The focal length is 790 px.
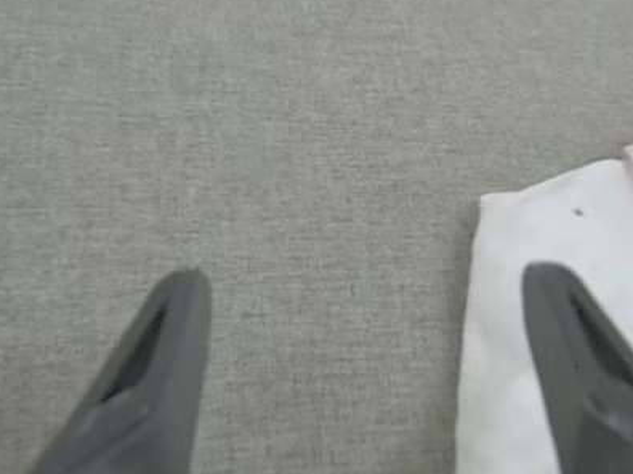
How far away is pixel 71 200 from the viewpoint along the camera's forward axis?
209mm

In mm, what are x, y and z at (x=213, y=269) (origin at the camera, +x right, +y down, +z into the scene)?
(-25, 8, 201)

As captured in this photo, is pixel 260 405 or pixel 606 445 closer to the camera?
pixel 606 445

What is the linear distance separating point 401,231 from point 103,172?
0.081 metres

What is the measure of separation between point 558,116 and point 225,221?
4.61 inches

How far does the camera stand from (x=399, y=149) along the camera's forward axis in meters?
0.234

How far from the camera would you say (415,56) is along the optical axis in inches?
10.40

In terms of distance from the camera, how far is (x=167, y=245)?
0.204 metres

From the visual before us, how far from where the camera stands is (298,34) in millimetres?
265

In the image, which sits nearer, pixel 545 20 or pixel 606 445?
pixel 606 445

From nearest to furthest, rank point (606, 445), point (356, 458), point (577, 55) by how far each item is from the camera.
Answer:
1. point (606, 445)
2. point (356, 458)
3. point (577, 55)

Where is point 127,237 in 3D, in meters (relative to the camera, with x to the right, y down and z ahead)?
(-0.047, 0.000, 0.204)

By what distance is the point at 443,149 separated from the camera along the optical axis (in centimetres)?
23.7

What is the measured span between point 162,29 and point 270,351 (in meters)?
0.122

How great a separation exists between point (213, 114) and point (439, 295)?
86 mm

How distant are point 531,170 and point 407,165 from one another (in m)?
0.038

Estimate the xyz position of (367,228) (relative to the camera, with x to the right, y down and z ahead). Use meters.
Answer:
(0.014, -0.002, 0.214)

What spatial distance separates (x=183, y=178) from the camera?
218mm

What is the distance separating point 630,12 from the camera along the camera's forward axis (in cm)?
30.4

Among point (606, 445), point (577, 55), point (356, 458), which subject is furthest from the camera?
point (577, 55)

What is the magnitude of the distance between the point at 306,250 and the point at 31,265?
6.7 cm

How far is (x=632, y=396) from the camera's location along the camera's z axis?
0.080 metres
